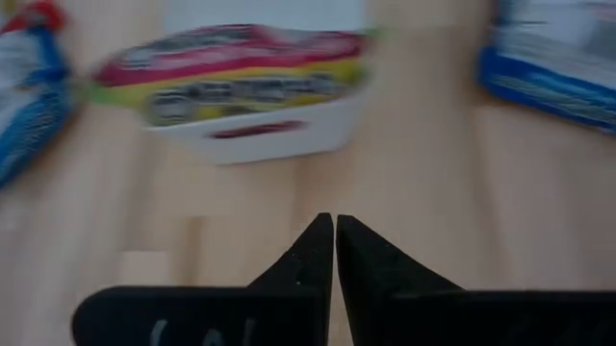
Depth aside, aligning with the blue-white packet at pixel (549, 57) needs a move of 14.7cm to the right and 6.0cm up.
Along where the gripper points, the separation between its tips and the blue-white packet at pixel (549, 57) is 12.2cm.
